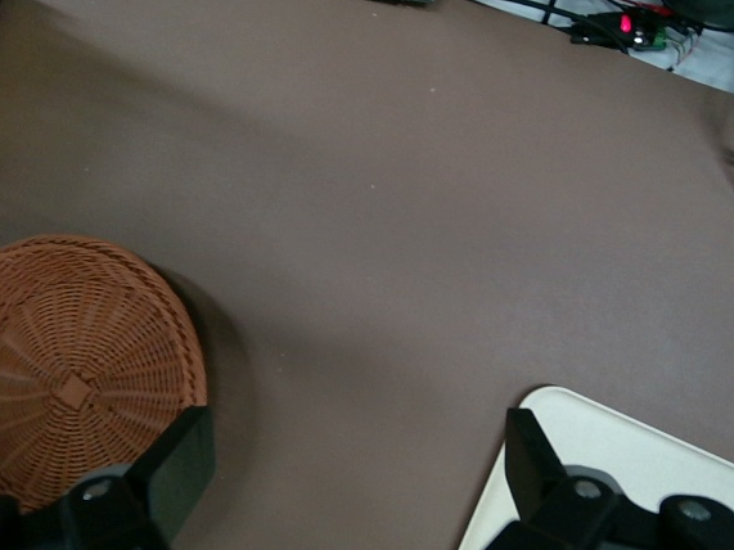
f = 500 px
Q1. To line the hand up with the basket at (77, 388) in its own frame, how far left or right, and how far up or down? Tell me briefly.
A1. Go 29.1 centimetres left and 12.4 centimetres down.

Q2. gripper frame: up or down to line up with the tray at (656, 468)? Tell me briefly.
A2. Move the gripper down.

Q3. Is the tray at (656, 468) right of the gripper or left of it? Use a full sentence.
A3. Compared with the jaws, the tray at (656, 468) is off to the right.

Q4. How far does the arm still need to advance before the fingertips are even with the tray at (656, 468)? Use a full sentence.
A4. Depth-wise, along the approach, the tray at (656, 468) lies in front of the fingers by 24.3 centimetres.

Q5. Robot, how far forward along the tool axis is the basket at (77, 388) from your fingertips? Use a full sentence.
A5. The remaining forward travel before the fingers are even with the basket at (77, 388) is 29.0 centimetres.

